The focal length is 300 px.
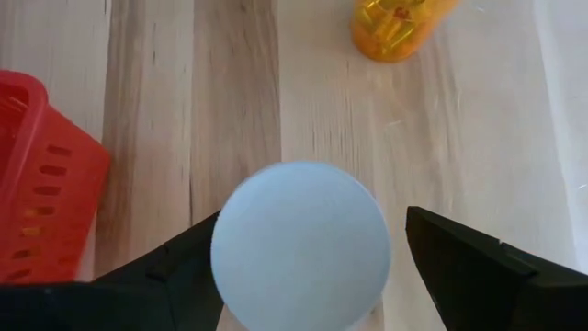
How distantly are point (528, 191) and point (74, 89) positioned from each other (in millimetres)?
229

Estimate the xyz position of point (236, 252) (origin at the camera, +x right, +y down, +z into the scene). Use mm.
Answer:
(-16, 21, 73)

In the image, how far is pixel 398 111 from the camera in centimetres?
14.7

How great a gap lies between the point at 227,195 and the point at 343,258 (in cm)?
8.2

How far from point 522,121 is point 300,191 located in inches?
5.28

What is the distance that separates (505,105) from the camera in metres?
0.148

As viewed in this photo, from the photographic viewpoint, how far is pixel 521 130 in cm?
14.6

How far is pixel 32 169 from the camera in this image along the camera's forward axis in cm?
8.9

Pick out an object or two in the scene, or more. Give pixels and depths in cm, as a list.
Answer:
- round white cap [301, 245]: 7.3 cm

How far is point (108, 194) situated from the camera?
0.141 metres

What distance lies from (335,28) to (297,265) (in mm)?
127

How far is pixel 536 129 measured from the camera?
14.6 centimetres

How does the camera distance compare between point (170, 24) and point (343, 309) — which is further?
point (170, 24)

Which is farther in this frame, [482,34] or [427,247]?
[482,34]

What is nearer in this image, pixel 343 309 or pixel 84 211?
pixel 343 309

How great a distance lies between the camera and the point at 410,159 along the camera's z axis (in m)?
0.144

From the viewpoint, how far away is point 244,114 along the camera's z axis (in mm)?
147

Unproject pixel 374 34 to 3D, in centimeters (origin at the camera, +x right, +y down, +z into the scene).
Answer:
(3.4, -6.0, 13.6)
